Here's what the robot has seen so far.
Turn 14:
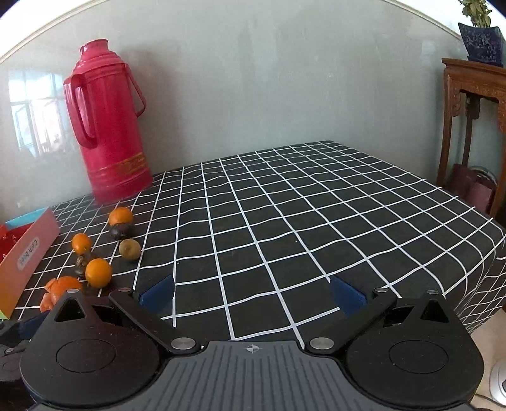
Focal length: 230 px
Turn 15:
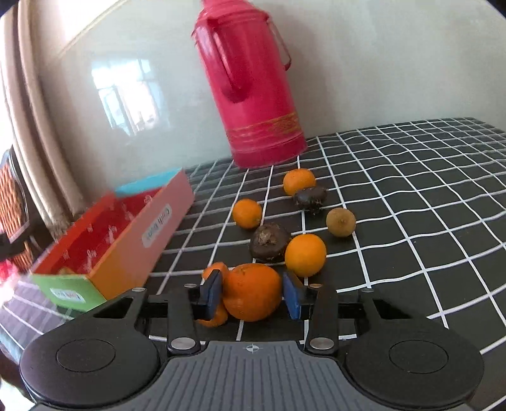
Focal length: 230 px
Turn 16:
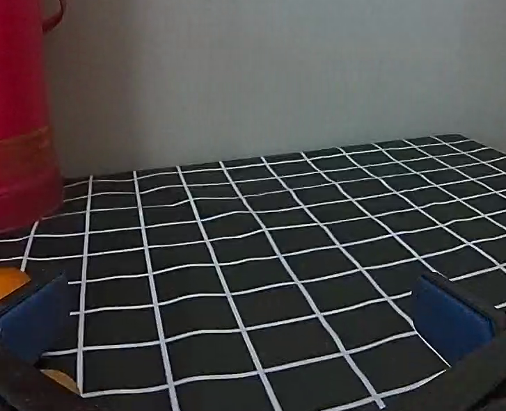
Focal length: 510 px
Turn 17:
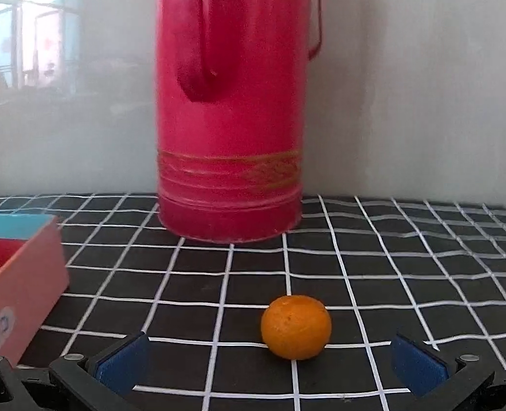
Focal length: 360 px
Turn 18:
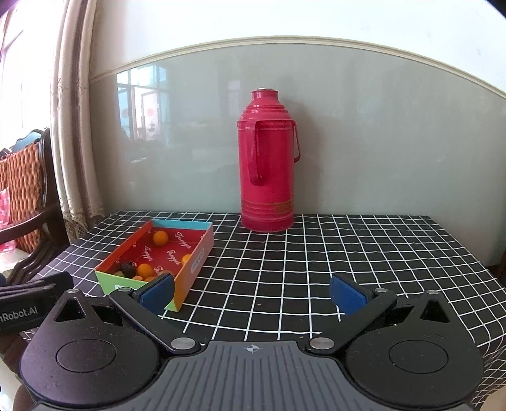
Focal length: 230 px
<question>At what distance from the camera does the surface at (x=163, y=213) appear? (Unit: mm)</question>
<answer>roughly 746 millimetres</answer>
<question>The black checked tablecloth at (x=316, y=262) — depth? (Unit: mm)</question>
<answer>roughly 466 millimetres</answer>
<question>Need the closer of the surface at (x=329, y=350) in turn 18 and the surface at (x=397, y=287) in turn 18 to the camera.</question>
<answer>the surface at (x=329, y=350) in turn 18</answer>
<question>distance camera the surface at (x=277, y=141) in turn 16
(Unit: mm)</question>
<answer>roughly 589 millimetres</answer>
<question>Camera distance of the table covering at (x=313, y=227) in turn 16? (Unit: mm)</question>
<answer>roughly 407 millimetres</answer>
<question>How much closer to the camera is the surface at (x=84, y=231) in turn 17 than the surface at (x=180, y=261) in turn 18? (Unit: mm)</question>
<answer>148 millimetres</answer>
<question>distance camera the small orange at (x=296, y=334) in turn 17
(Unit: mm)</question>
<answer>roughly 176 millimetres</answer>
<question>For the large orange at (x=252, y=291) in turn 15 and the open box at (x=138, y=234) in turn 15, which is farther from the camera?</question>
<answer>the open box</answer>
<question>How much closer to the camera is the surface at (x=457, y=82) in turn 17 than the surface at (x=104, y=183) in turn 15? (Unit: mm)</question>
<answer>253 millimetres</answer>
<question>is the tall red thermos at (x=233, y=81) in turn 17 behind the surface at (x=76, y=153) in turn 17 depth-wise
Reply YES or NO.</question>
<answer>NO</answer>
